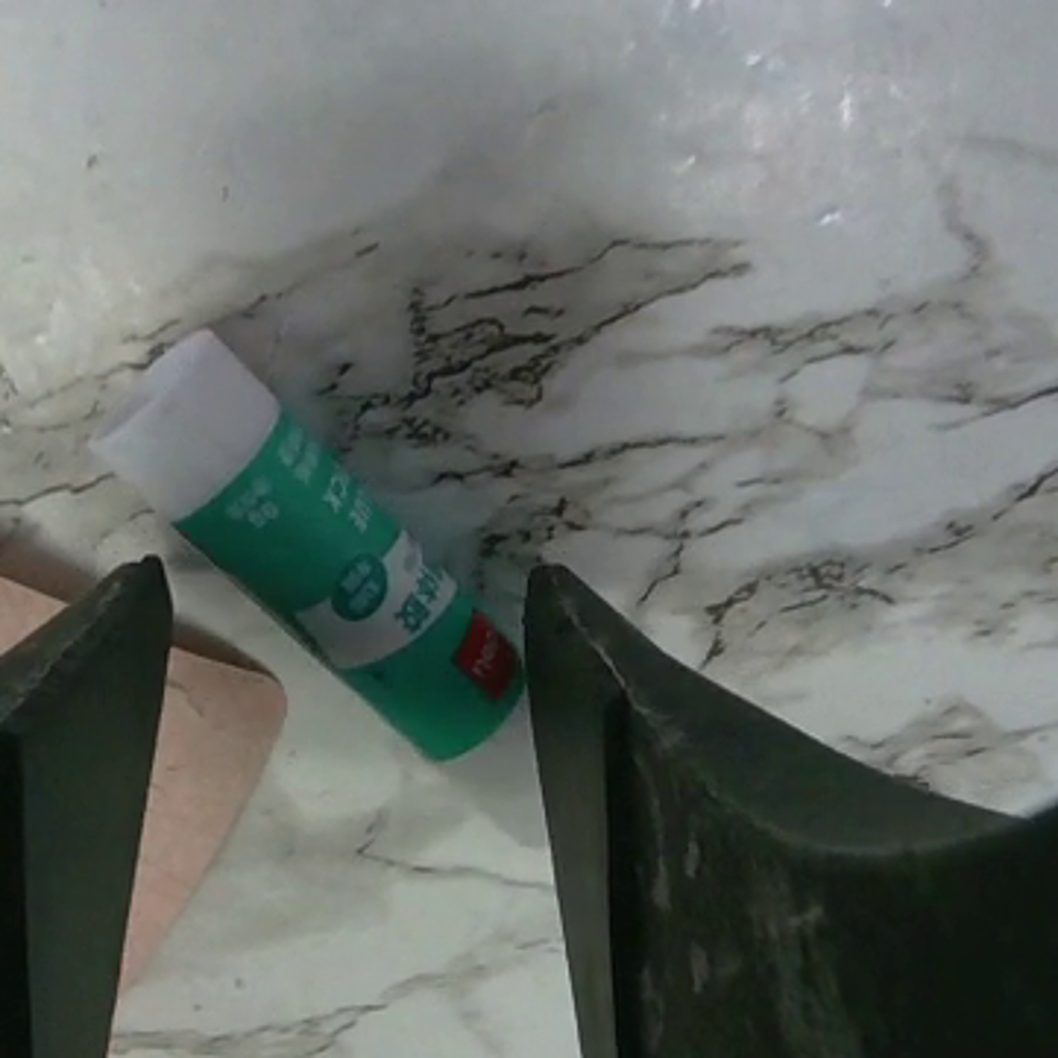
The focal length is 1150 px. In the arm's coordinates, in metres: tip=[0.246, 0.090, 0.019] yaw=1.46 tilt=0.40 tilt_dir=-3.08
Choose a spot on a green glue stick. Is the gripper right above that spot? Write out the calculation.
Green glue stick: at (320, 552)
Going straight down, the gripper lands at: (342, 595)
Gap right in the picture ≈ -0.001 m
Gap up in the picture ≈ 0.014 m
Picture right, in the arm's axes = (cos(yaw), sin(yaw)) = (cos(1.46), sin(1.46)) = (0.111, 0.994)
Picture up, in the arm's axes = (-sin(yaw), cos(yaw)) = (-0.994, 0.111)
Move = gap right * picture right + gap up * picture up = -0.001 * (0.111, 0.994) + 0.014 * (-0.994, 0.111) = (-0.014, 0.001) m
New position = tip + move = (0.246, 0.090) + (-0.014, 0.001) = (0.232, 0.091) m
Length of the move = sqrt((-0.014)^2 + 0.001^2) = 0.014 m
Lined up (within 0.02 m)? 0.014 < 0.02, so yes
